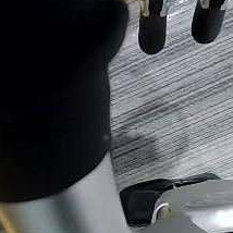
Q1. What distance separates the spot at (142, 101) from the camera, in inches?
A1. 24.3 inches.

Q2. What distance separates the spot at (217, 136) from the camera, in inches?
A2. 23.0 inches.

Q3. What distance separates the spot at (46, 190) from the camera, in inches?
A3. 2.7 inches.

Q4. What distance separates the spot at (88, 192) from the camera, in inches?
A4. 2.9 inches.

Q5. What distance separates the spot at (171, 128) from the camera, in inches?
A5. 23.6 inches.

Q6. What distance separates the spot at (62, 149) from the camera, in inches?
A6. 2.6 inches.

